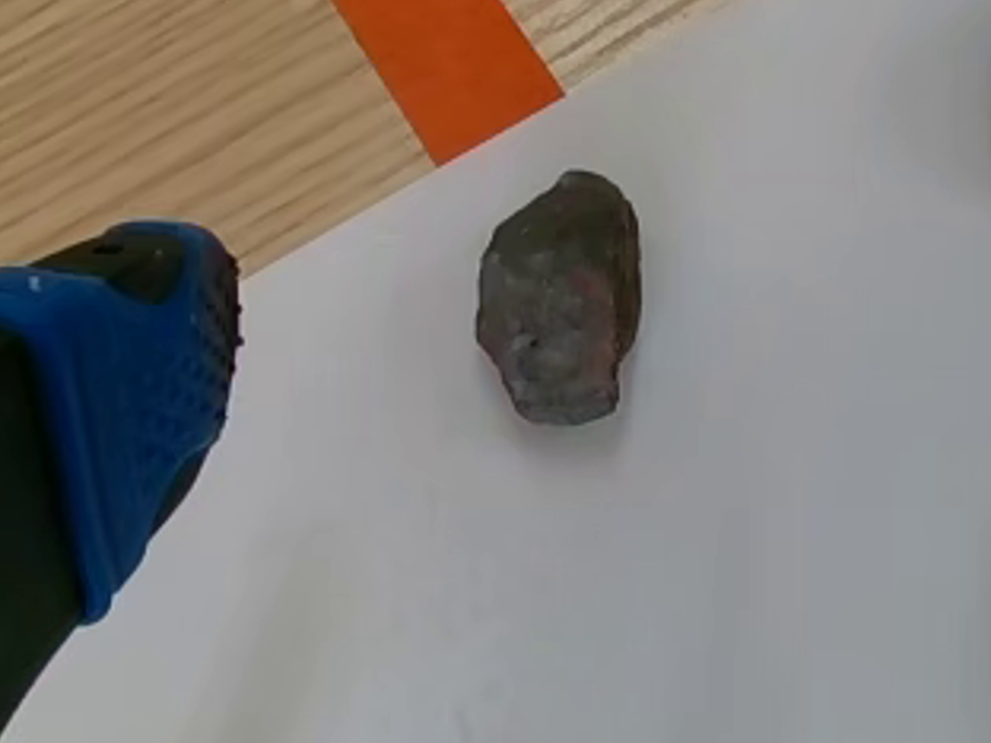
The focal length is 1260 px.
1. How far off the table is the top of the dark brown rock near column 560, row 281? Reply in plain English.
The top of the dark brown rock near column 560, row 281 is 2.2 centimeters above the table.
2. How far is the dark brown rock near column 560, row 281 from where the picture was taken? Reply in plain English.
The distance from the camera to the dark brown rock near column 560, row 281 is 13.8 centimeters.
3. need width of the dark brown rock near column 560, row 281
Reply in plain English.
The dark brown rock near column 560, row 281 is approximately 1.8 centimeters in width.
